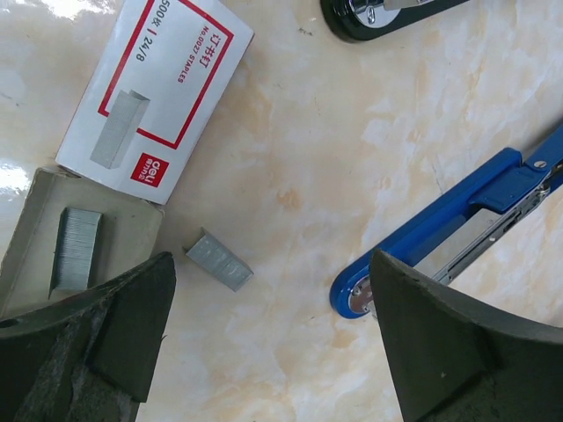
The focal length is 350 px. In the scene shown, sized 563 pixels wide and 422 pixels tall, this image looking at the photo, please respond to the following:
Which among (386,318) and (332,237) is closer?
(386,318)

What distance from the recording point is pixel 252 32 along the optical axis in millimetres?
116

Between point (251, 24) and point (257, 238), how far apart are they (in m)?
0.091

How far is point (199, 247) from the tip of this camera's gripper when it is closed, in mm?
32

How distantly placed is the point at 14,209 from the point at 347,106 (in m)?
0.139

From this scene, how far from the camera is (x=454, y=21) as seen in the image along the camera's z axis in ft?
0.544

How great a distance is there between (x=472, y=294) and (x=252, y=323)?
190mm

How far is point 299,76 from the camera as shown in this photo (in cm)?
14.4

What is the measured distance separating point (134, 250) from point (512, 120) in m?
0.228

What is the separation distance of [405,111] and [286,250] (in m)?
0.093

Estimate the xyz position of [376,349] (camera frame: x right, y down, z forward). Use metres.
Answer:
(0.068, 0.097, 0.246)

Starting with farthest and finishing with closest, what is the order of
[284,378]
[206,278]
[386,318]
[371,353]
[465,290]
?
[465,290], [371,353], [284,378], [206,278], [386,318]

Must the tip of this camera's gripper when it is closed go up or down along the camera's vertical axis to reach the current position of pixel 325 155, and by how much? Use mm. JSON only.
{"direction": "up", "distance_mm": 48}

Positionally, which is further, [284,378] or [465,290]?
[465,290]

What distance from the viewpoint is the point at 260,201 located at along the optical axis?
0.523ft

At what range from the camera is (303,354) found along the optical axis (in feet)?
0.704

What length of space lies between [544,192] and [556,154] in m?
0.024

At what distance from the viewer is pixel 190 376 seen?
7.19 inches

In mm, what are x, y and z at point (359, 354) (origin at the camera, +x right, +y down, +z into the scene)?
(55, 99, 240)

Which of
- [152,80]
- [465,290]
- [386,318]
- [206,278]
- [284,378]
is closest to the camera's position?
[152,80]

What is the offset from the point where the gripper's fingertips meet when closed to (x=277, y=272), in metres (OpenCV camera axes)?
(0.002, 0.011, 0.031)

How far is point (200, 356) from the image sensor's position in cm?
18.0

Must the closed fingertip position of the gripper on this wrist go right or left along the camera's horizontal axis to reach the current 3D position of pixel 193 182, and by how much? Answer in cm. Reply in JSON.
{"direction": "left", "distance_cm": 3.3}

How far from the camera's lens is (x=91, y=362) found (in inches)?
3.17

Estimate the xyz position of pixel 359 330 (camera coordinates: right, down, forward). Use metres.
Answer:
(0.052, 0.077, 0.228)

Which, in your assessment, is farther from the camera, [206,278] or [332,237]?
[332,237]

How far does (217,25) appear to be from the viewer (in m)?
0.109
